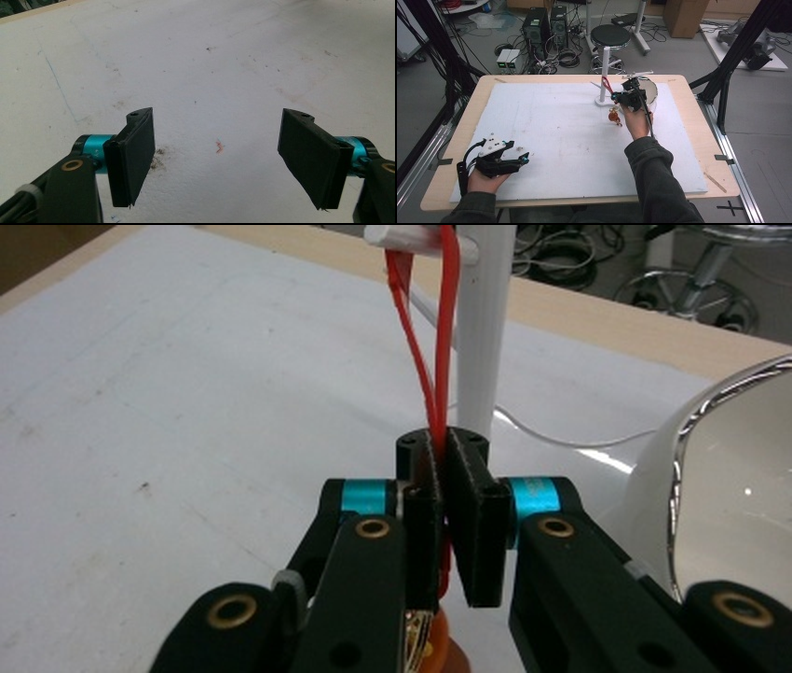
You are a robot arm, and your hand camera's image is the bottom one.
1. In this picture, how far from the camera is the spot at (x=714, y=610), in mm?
53 mm.
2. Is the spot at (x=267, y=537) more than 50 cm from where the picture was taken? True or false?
False
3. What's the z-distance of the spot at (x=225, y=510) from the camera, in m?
Roughly 0.248 m.
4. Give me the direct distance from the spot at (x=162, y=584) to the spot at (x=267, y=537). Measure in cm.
Approximately 6.3 cm.
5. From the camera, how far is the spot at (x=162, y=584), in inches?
Roughly 8.9 in from the viewpoint.
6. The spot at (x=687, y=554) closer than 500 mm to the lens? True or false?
True
